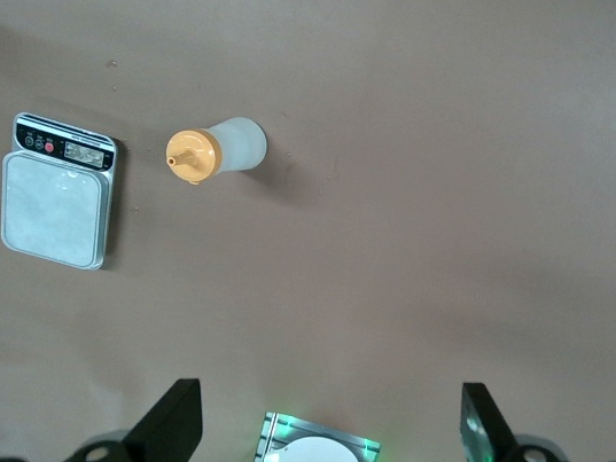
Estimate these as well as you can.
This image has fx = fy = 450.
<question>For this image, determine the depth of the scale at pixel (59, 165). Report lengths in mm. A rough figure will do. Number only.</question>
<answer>608</answer>
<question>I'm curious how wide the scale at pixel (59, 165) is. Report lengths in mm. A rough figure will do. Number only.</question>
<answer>151</answer>
